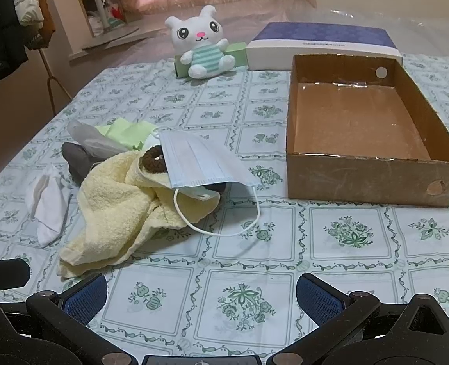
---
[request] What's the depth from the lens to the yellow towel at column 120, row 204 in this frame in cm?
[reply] It's about 31.9 centimeters away.
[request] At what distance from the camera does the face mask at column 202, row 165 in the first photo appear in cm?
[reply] 31.7 centimeters or so.
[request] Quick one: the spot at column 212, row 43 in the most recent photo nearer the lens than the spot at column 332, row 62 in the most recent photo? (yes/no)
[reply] no
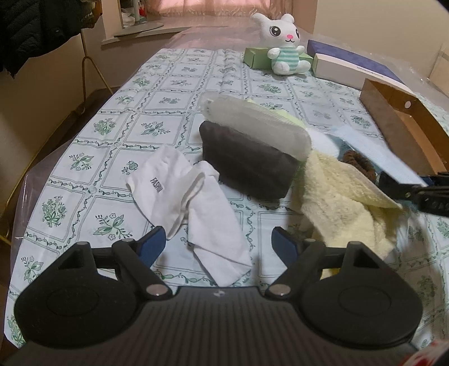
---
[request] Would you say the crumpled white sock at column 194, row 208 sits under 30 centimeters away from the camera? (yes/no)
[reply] yes
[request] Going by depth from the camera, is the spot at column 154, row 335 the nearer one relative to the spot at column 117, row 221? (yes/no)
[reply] yes
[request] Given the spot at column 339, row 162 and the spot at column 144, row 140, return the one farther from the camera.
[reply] The spot at column 144, row 140 is more distant.
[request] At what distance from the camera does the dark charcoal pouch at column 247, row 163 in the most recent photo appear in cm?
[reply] Looks like 21.2 centimeters.
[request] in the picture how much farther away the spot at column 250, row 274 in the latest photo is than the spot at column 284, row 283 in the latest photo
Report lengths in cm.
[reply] Roughly 11.8 centimeters.
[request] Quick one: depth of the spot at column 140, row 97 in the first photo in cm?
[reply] 62.9 centimeters.
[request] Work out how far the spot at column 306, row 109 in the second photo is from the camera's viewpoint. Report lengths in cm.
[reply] I'd estimate 37.2 centimeters.
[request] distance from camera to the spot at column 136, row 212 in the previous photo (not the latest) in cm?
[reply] About 30.9 centimeters from the camera.
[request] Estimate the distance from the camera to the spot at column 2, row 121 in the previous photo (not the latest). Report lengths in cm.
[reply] Roughly 120.5 centimeters from the viewpoint.
